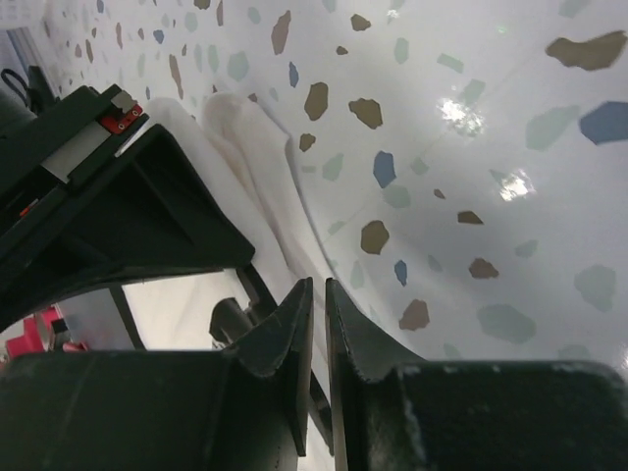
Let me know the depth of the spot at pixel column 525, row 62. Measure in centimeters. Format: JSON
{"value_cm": 12.1}
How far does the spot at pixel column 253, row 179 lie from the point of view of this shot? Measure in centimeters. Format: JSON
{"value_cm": 23.1}
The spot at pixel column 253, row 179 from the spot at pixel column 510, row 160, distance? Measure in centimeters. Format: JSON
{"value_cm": 14.6}
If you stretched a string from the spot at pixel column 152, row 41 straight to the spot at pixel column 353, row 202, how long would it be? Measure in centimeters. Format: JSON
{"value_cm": 21.4}
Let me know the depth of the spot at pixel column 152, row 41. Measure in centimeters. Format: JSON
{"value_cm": 28.2}
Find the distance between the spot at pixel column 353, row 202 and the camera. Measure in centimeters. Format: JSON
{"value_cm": 18.5}
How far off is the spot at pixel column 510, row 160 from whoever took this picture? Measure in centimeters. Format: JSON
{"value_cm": 13.1}
